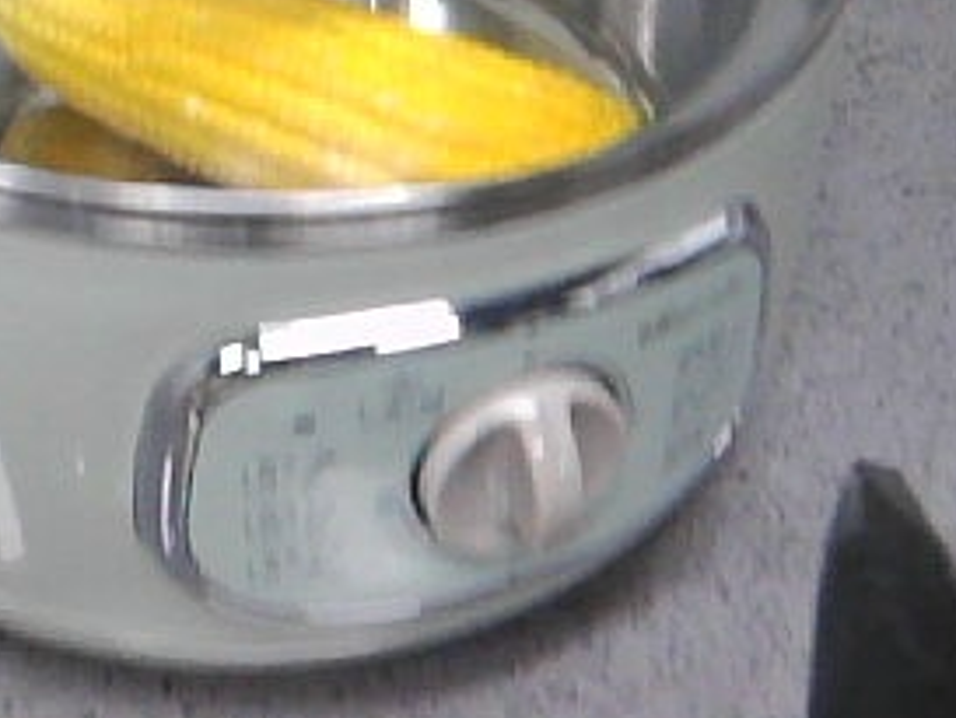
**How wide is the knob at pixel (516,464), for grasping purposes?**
roughly 1.5 inches

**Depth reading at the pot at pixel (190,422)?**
Somewhere near 10.7 inches.

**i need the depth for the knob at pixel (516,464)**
Approximately 11.2 inches.

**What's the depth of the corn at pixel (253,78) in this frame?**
Roughly 14.0 inches from the viewpoint.

